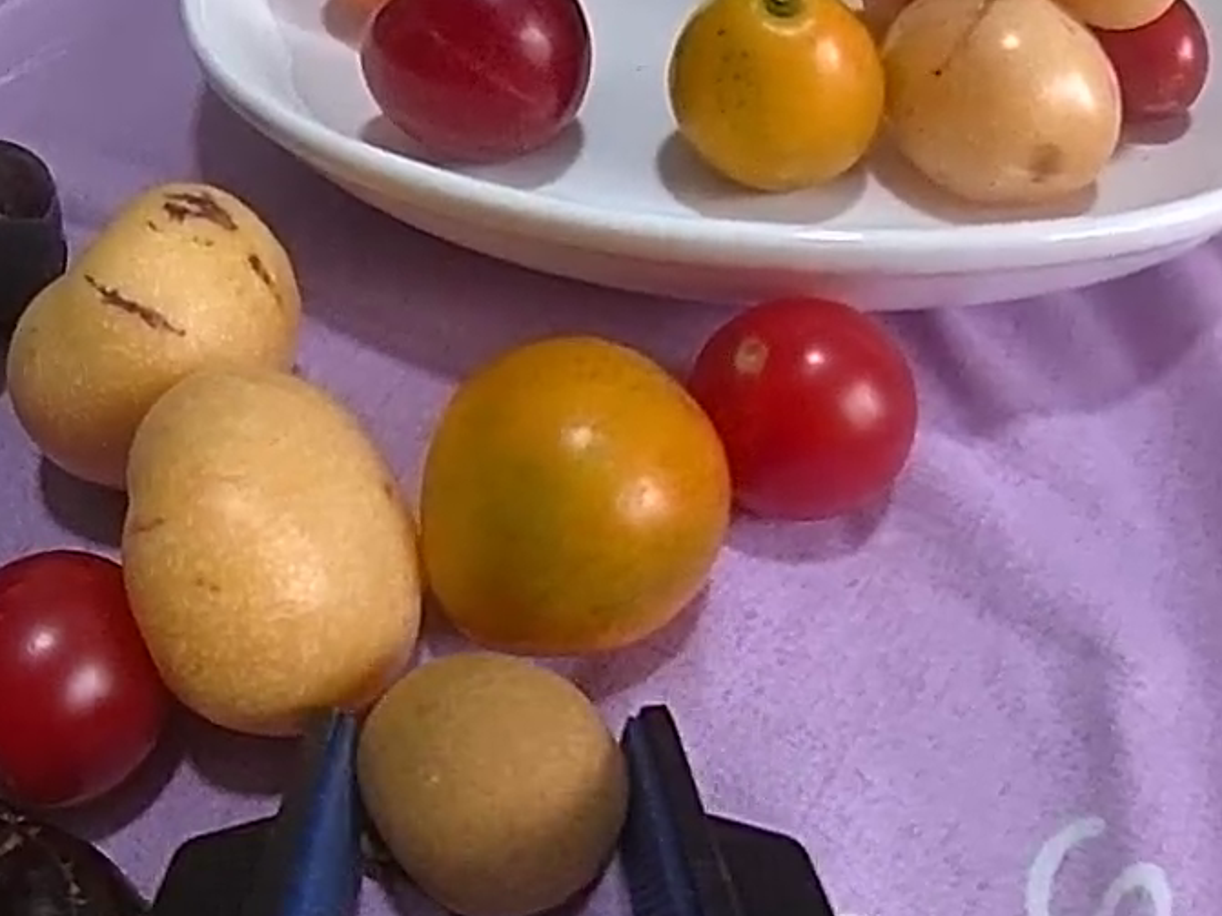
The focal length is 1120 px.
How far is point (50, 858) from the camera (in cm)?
11.1
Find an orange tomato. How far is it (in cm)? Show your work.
Position in the image: (569, 490)
Edges: (576, 335), (576, 656)
Span in pixels = 656 - 335 = 321 px
Physical span ≈ 3.8 cm
Distance = focal length · physical span / span in pixels = 1120 · 3.8 / 321 = 13.3 cm
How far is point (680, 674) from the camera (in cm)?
14.2
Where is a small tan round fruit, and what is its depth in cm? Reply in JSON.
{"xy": [496, 782], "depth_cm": 11.1}
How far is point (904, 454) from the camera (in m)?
0.15
